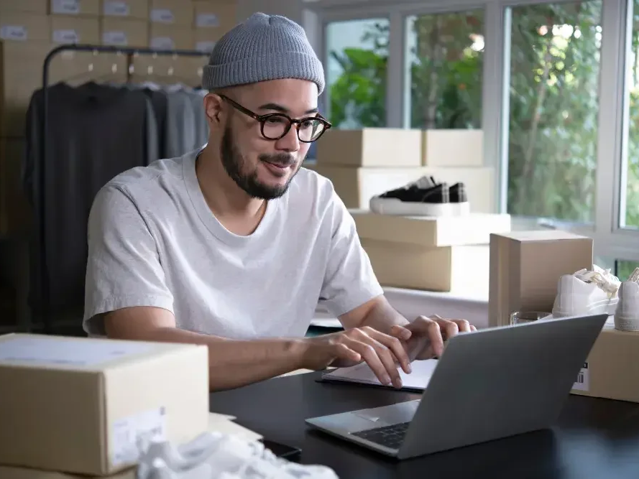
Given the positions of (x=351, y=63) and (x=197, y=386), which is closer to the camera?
(x=197, y=386)

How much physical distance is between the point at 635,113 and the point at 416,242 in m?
0.94

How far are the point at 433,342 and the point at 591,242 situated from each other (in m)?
0.52

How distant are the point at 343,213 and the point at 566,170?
147cm

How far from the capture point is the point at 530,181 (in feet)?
11.2

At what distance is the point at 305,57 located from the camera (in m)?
1.82

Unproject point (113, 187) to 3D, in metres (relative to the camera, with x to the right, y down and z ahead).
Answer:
(-0.40, -0.10, 1.80)

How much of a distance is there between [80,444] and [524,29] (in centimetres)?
287

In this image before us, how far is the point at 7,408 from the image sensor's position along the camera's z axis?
96 cm

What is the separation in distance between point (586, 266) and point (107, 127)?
2416 mm

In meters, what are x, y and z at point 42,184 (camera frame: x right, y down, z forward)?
(-1.14, -0.22, 3.80)

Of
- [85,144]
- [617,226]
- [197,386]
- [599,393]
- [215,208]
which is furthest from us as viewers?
[85,144]

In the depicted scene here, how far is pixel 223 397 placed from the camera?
148 cm

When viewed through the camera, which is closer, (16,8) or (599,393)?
(599,393)

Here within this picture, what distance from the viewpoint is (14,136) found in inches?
159

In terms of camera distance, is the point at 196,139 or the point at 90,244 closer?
the point at 90,244

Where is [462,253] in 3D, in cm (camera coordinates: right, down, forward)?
(43, 4, 276)

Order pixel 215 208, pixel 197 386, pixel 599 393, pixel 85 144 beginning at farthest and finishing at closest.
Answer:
pixel 85 144
pixel 215 208
pixel 599 393
pixel 197 386

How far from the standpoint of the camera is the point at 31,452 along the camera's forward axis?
3.13 feet

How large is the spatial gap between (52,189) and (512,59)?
190cm

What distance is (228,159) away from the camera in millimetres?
1856

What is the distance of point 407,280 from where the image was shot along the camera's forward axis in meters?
2.83

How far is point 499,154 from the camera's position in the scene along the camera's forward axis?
3.49 meters
